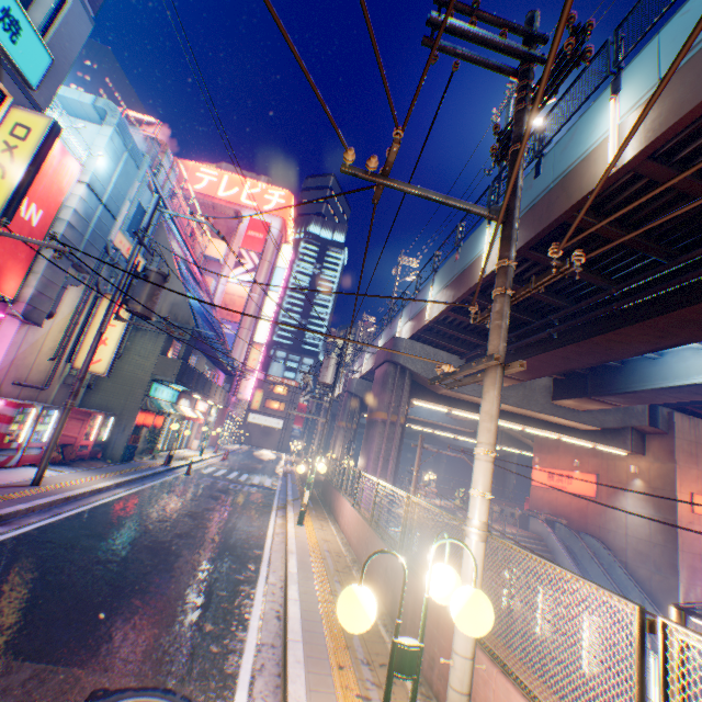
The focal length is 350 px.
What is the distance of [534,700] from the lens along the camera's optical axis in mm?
3109

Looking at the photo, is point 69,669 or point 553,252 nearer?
point 553,252

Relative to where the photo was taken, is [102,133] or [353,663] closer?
[353,663]

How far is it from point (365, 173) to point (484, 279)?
885 centimetres

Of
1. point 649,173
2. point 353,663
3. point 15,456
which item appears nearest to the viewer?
point 353,663

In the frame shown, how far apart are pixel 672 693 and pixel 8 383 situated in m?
16.1

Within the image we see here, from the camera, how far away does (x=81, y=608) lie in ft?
17.2

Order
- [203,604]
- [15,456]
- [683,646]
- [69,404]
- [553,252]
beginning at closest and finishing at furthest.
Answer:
1. [683,646]
2. [553,252]
3. [203,604]
4. [69,404]
5. [15,456]

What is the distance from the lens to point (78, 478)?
11.8 m

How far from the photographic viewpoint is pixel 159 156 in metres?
22.8

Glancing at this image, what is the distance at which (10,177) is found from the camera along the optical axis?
282 inches

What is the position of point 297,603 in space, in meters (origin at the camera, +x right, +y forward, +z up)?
(-0.98, 6.43, -4.63)

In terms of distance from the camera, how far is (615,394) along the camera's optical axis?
16.2 metres

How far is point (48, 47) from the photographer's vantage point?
7.93 m

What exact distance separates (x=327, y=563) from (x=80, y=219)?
1361 cm

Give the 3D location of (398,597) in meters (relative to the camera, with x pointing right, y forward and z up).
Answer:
(0.88, 6.50, -4.56)

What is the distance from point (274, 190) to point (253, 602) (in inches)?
1859

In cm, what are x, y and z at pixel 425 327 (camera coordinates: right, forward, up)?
(367, 1738, 117)

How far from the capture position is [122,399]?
57.3 ft

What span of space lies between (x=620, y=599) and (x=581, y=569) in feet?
81.7

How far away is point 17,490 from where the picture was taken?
920cm

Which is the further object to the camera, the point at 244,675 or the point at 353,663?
the point at 353,663

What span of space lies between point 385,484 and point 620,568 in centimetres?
2171
